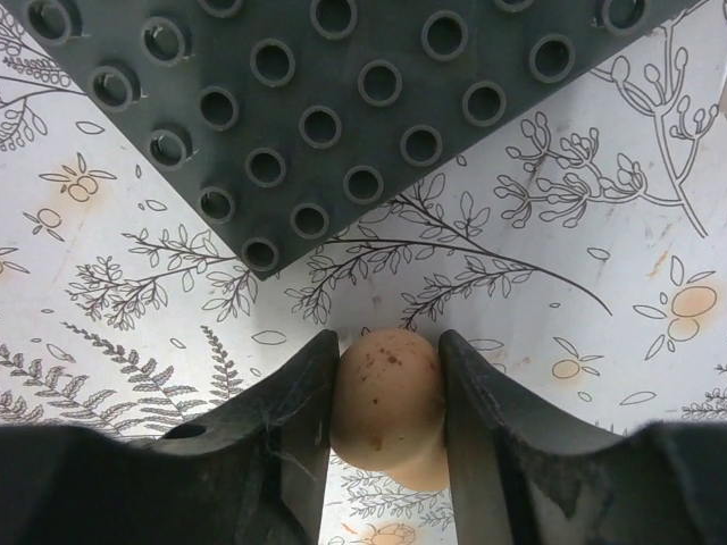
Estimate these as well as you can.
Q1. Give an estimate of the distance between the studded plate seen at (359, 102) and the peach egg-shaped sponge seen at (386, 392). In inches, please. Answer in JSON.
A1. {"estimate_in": 2.7}

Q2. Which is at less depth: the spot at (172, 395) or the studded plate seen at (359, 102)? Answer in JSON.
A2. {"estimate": "studded plate seen at (359, 102)"}

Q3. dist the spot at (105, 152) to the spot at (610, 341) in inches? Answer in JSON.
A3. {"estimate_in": 6.0}

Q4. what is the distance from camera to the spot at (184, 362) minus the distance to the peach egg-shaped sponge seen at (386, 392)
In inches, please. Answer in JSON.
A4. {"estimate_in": 1.5}

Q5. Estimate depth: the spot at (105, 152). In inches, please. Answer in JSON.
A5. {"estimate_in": 5.0}

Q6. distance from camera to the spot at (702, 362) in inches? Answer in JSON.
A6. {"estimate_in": 5.9}

